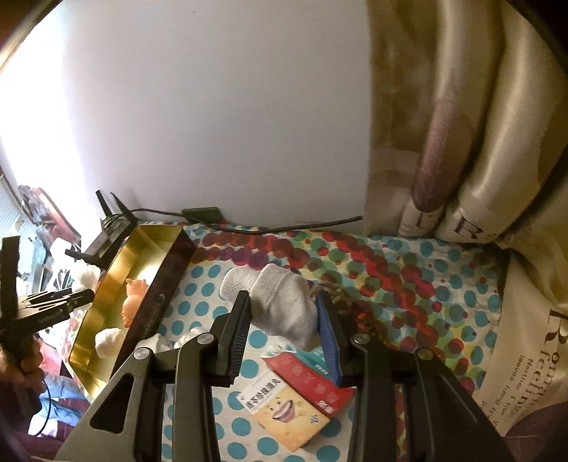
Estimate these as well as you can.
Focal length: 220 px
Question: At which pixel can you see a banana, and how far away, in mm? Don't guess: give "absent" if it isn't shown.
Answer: absent

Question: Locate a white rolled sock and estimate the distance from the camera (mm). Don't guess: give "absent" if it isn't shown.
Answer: <284, 301>, 116 mm

